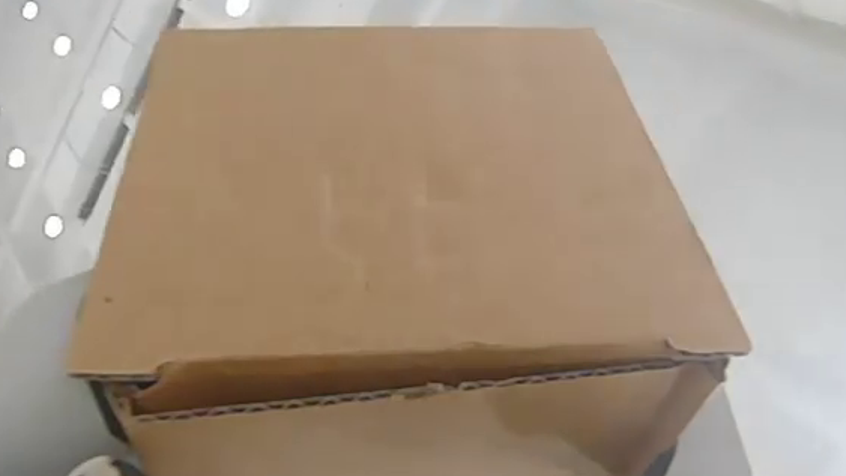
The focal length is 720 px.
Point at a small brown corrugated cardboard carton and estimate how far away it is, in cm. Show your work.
Position in the image: (401, 311)
Edges: (76, 324), (738, 318)
Apparent size = √((738 - 76)² + (324 - 318)²) = 662 px
True size ≈ 8.0 cm
Depth = focal length · true size / apparent size = 720 · 8.0 / 662 = 8.7 cm
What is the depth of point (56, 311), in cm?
9.6
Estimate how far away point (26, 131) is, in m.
8.291
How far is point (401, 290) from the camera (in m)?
0.089
